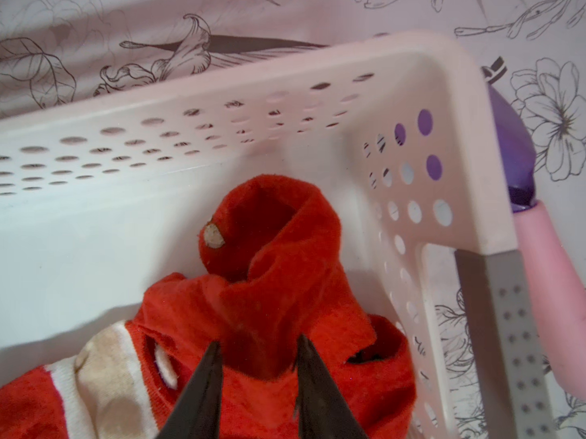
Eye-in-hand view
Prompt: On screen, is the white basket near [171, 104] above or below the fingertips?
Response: above

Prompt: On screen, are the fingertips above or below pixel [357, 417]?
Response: above

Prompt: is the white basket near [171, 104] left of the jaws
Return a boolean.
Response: true

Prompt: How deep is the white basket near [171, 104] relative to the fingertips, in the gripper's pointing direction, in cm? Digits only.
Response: 2.8

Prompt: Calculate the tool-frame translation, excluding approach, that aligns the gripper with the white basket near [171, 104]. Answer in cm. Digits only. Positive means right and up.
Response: -2.9, 7.5

